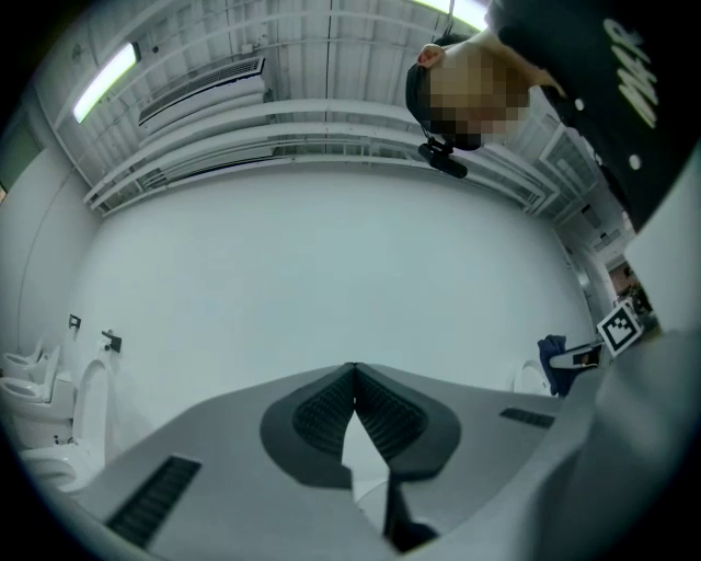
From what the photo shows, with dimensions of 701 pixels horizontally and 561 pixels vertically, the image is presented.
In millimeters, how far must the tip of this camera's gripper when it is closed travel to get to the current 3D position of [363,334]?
568

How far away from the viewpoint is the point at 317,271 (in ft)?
2.500

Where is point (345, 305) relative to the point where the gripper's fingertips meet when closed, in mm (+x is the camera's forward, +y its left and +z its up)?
(592, 30, -40)

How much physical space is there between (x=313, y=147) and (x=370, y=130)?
0.564 meters

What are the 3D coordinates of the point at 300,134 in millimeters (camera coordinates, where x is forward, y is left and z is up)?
(941, 364, 1089)

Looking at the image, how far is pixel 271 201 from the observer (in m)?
0.954

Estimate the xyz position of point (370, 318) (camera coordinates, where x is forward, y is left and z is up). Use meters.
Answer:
(0.687, -0.085, -0.148)

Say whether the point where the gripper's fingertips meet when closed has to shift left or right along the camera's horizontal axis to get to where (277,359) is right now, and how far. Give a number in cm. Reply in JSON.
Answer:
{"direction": "left", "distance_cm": 29.1}

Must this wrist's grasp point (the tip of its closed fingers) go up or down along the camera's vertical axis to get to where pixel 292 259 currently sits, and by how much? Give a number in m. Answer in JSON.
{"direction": "up", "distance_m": 0.171}

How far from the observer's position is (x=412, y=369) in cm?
60.6

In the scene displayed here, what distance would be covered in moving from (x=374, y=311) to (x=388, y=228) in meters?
0.509

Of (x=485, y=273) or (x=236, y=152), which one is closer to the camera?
(x=485, y=273)

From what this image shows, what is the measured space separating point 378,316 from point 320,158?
117.3 centimetres

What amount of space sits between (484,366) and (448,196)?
1257 millimetres

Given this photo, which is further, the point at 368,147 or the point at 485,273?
the point at 368,147

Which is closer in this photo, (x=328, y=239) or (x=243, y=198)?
(x=328, y=239)

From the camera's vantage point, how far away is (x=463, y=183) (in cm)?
132.3

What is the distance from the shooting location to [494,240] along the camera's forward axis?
101.1cm

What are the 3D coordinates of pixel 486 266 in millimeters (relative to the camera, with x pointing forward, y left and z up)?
(885, -871, 106)

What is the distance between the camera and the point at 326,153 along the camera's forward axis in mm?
1122

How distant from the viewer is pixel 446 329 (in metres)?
0.690

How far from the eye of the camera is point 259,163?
3.289 feet

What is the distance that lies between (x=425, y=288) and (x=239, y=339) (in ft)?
2.860

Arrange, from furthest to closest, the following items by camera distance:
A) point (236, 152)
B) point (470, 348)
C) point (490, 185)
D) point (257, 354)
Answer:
point (490, 185), point (236, 152), point (470, 348), point (257, 354)

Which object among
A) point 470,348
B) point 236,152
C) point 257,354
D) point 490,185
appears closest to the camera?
point 257,354

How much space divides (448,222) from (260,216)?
122.8 cm

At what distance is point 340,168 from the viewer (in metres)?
1.175
